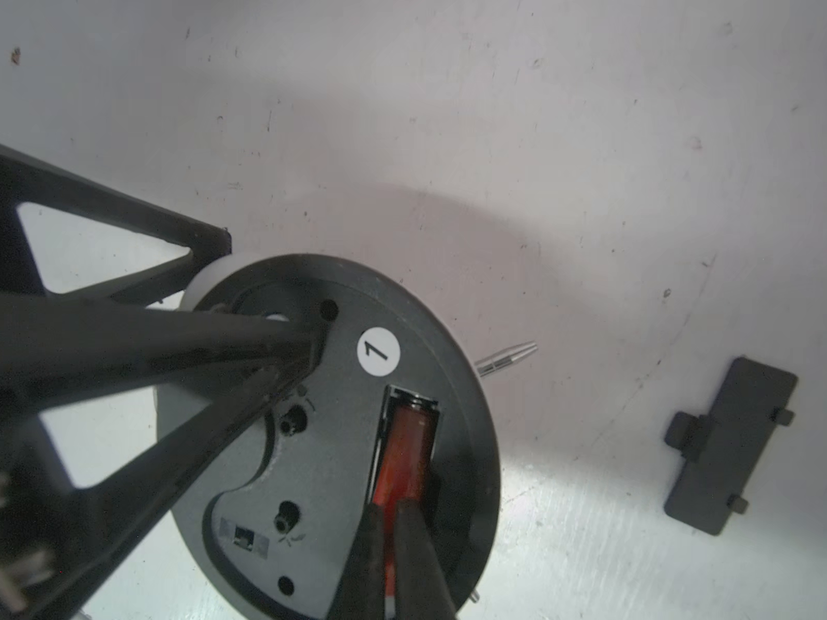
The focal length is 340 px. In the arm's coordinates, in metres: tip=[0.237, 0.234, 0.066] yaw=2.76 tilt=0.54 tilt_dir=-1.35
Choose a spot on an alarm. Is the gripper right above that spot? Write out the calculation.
Alarm: at (330, 429)
Going straight down, the gripper lands at: (409, 449)
Error right in the picture: about -0.014 m
Error up in the picture: about 0.021 m
Picture right, in the arm's axes = (cos(yaw), sin(yaw)) = (cos(2.76), sin(2.76)) = (-0.928, 0.372)
Picture up, in the arm's axes = (-sin(yaw), cos(yaw)) = (-0.372, -0.928)
Move = error right * picture right + error up * picture up = -0.014 * (-0.928, 0.372) + 0.021 * (-0.372, -0.928) = (0.005, -0.025) m
New position = tip + move = (0.237, 0.234) + (0.005, -0.025) = (0.242, 0.209) m
Length of the move = sqrt(0.005^2 + (-0.025)^2) = 0.025 m
Lined up (within 0.02 m)? 0.025 >= 0.02, so no
